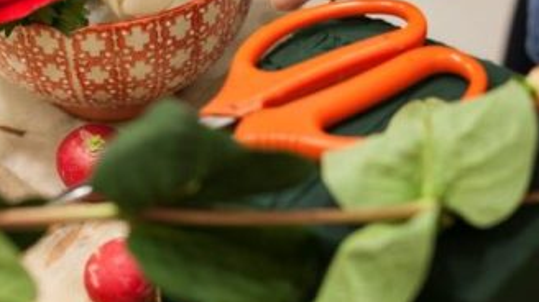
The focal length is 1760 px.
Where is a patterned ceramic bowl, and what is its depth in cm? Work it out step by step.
Position in the image: (122, 53)
Edges: (4, 76), (240, 23)
Size in pixels = √((240 - 4)² + (76 - 23)²) = 242 px
Physical size ≈ 10.1 cm
Depth = focal length · physical size / size in pixels = 1760 · 10.1 / 242 = 73.5 cm
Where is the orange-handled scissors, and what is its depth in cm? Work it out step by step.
Position in the image: (331, 77)
Edges: (202, 117), (472, 58)
Size in pixels = √((472 - 202)² + (117 - 58)²) = 276 px
Physical size ≈ 10.3 cm
Depth = focal length · physical size / size in pixels = 1760 · 10.3 / 276 = 65.7 cm
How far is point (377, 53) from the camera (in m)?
0.666
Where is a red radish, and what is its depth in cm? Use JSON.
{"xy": [117, 279], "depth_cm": 66.0}
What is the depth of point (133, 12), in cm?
71.4
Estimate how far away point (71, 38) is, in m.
0.711
